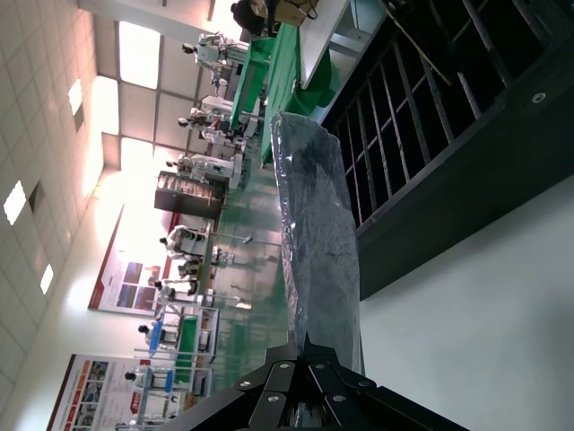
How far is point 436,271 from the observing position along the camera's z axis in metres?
0.555

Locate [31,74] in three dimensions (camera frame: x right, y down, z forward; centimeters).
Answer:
(-381.2, -209.2, 524.7)

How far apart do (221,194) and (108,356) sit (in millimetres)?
4312

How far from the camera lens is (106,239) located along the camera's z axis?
847.2 cm

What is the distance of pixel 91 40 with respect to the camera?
23.137 ft

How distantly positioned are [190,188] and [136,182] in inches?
68.05

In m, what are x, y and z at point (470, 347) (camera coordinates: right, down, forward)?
(0.249, 0.178, 0.467)

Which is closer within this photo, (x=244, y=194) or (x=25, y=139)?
(x=25, y=139)

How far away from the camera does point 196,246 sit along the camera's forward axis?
16.105 ft

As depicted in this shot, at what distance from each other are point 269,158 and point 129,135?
26.028ft

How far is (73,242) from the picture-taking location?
26.661ft

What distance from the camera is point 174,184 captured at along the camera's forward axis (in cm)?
872.9

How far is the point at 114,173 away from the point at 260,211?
223.96 inches

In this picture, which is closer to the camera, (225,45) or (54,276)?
(225,45)

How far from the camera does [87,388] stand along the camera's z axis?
22.076ft

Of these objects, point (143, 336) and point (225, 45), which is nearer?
point (225, 45)

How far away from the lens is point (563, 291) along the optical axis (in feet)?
1.226

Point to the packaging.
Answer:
(314, 225)
